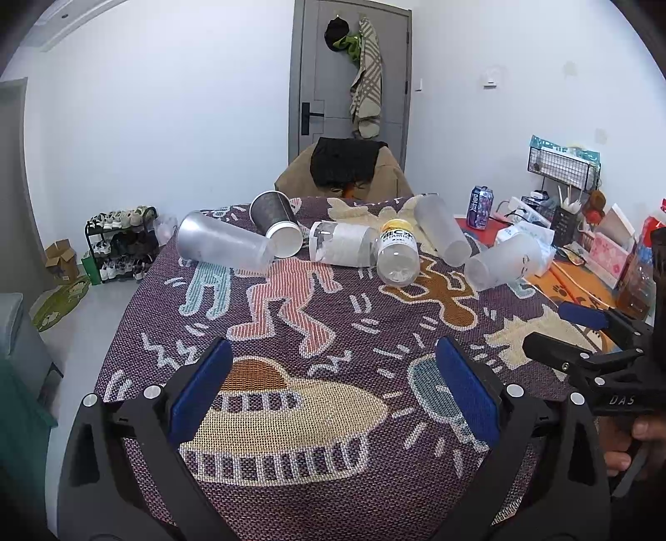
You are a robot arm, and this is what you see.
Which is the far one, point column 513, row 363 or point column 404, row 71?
point column 404, row 71
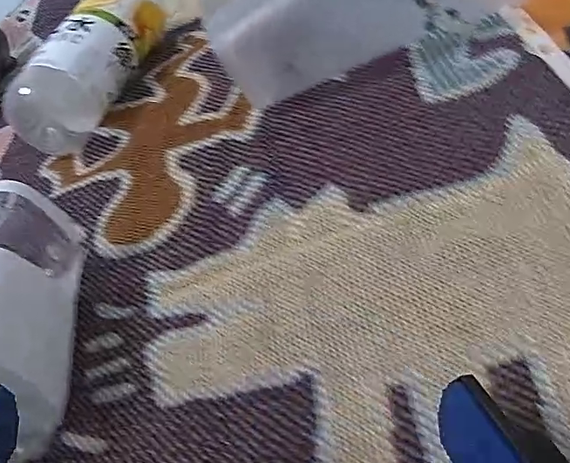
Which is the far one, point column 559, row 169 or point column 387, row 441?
point column 559, row 169
